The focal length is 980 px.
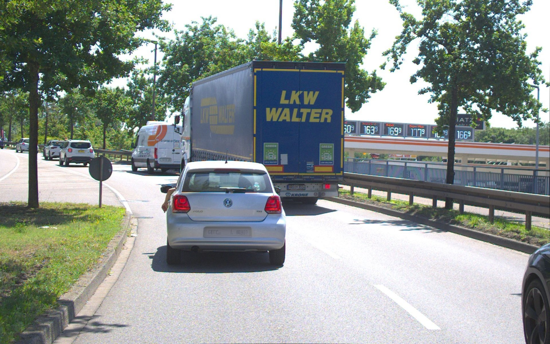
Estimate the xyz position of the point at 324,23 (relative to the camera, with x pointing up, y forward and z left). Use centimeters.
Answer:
(527, 3595, -189)

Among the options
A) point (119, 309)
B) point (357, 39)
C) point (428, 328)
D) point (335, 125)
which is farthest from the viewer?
point (357, 39)

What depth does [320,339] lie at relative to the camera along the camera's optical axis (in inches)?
327

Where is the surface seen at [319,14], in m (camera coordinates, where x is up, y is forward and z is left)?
(5.60, 36.00, -1.70)

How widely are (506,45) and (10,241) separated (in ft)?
43.1

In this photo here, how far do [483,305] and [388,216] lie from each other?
14.0 metres

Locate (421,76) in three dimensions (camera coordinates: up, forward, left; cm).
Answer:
(225, 2407, -363)

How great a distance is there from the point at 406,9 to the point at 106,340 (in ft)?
59.4

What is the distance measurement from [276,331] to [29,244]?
7.30m

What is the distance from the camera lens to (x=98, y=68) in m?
21.3

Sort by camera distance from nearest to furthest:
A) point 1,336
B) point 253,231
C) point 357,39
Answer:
point 1,336 → point 253,231 → point 357,39

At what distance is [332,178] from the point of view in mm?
26602

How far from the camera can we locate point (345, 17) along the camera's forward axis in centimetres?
3458

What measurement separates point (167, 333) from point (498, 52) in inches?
657

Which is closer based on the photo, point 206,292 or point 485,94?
point 206,292

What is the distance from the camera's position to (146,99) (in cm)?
7253

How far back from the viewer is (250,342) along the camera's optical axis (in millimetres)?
8162

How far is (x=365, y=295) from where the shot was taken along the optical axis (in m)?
11.0

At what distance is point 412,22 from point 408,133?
145 feet

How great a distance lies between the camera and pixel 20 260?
12664 millimetres

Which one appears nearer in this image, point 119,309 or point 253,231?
point 119,309

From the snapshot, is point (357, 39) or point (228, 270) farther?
point (357, 39)

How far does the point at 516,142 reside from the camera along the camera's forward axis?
69.3 metres
